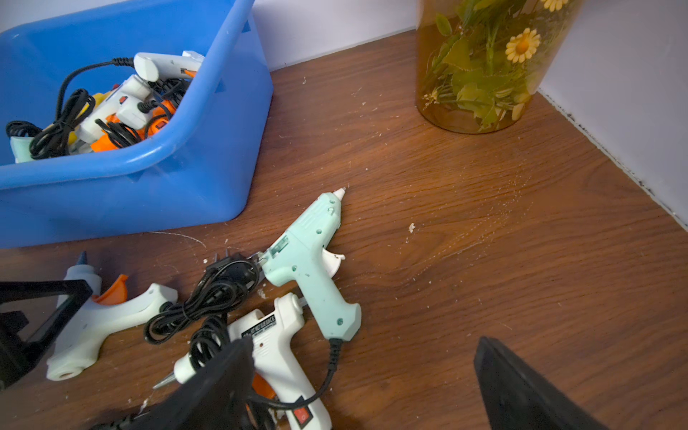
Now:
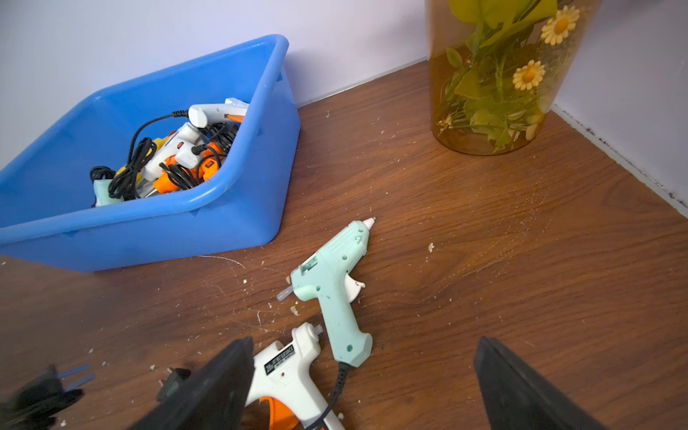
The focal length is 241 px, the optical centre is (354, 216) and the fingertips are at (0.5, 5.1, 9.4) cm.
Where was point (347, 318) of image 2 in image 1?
[332, 292]
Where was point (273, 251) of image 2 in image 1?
[239, 228]
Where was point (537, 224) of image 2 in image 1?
[519, 207]
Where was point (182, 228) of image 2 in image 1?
[123, 196]
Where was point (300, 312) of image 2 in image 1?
[268, 295]
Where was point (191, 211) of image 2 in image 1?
[130, 176]
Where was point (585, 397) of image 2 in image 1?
[558, 379]
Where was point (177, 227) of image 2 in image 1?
[115, 194]
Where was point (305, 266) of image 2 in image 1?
[275, 248]
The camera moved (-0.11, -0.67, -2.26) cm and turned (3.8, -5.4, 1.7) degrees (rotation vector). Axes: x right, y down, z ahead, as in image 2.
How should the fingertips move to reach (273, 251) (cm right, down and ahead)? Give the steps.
Match in image 1: (239, 228)
Lens distortion: small
Corrected for the turn = (239, 228) rotated by (-3.8, 5.4, -1.7) degrees = (266, 246)
Parallax in x = 266 - 273 = -7 px, too small to triangulate
Depth ~ 31.4 cm
Right of the camera ~ -10.5 cm
Down from the camera ~ 4.2 cm
Offset = (right, down, depth) - fingertips = (-10.5, 4.2, 31.4) - (0.5, 5.1, 9.4) = (-11.0, -0.9, 22.0) cm
If I closed now, would that point be between the fingertips? no
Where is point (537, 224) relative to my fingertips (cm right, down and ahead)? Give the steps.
Match in image 1: (519, 207)
Lens distortion: small
Corrected for the turn = (519, 207) rotated by (-3.8, 5.4, -1.7) degrees = (554, 217)
Parallax in x = 554 - 537 = 17 px
Pixels from centre = 554 - 354 = 200 px
Depth = (focal length * move right - pixels from centre * move ahead) / parallax = (241 * (-0.11) - 200 * (-2.26)) / 17 = (-26.51 - (-452)) / 17 = 425.49 / 17 = 25.0 cm
Right of the camera = (x - centre x) * depth / focal length = (537 - 354) * 25.0 / 241 = 19.0 cm
Down from the camera = (y - centre y) * depth / focal length = (224 - 216) * 25.0 / 241 = 0.8 cm
Offset = (right, down, depth) - fingertips = (19.0, 0.8, 25.0) - (0.5, 5.1, 9.4) = (18.5, -4.3, 15.6) cm
If I closed now, would that point be between the fingertips? no
